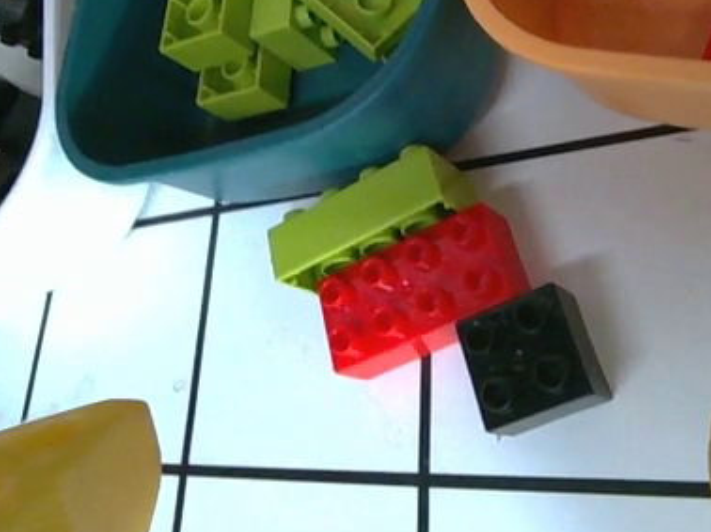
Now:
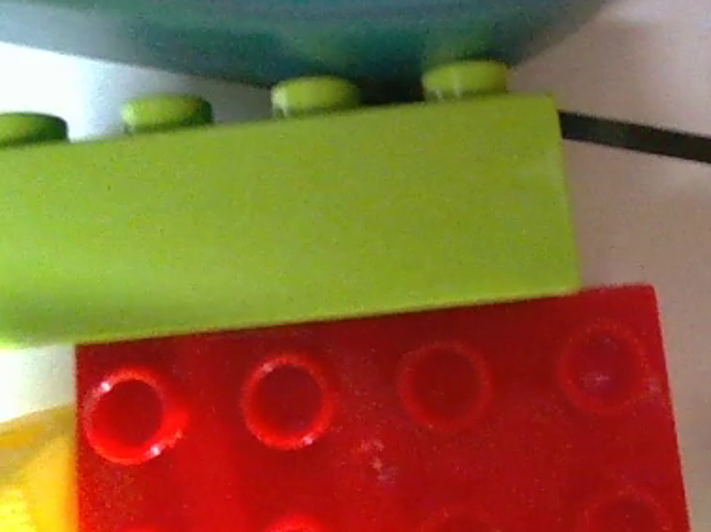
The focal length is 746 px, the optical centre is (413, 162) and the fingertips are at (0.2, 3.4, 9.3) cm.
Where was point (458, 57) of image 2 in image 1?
[408, 144]
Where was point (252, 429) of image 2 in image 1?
[365, 284]
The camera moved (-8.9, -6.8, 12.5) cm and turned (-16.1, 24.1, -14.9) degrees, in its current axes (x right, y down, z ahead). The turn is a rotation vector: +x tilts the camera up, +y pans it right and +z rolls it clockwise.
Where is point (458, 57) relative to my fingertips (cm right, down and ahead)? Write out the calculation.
Match in image 1: (408, 144)
Lens distortion: small
Without the rotation = (408, 144) rotated by (16.1, -24.1, 14.9) degrees = (102, -133)
Shift in x = 102 - 458 = -356 px
Pixels from centre = 102 - 413 = -311 px
Depth = (focal length * move right - pixels from centre * move ahead) / shift = (746 * (-8.9) - (-311) * 12.5) / (-356) = (-6639.4 - (-3887.5)) / (-356) = -2751.9 / (-356) = 7.7 cm
Right of the camera = (x - centre x) * depth / focal length = (458 - 413) * 7.7 / 746 = 0.5 cm
Down from the camera = (y - centre y) * depth / focal length = (57 - 162) * 7.7 / 746 = -1.1 cm
Offset = (right, down, depth) - fingertips = (0.5, -1.1, 7.7) - (0.2, 3.4, 9.3) = (0.3, -4.5, -1.6) cm
Between the fingers? no
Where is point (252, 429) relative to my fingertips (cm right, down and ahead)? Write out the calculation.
Match in image 1: (365, 284)
Lens distortion: small
Without the rotation = (365, 284) rotated by (16.1, -24.1, 14.9) degrees = (16, 10)
Shift in y = 10 - 429 = -419 px
Pixels from centre = 10 - 162 = -152 px
Depth = (focal length * move down - pixels from centre * move ahead) / shift = (746 * (-6.8) - (-152) * 12.5) / (-419) = (-5072.8 - (-1900)) / (-419) = -3172.8 / (-419) = 7.6 cm
Right of the camera = (x - centre x) * depth / focal length = (252 - 413) * 7.6 / 746 = -1.6 cm
Down from the camera = (y - centre y) * depth / focal length = (429 - 162) * 7.6 / 746 = 2.7 cm
Offset = (right, down, depth) - fingertips = (-1.6, 2.7, 7.6) - (0.2, 3.4, 9.3) = (-1.8, -0.7, -1.7) cm
Between the fingers? maybe
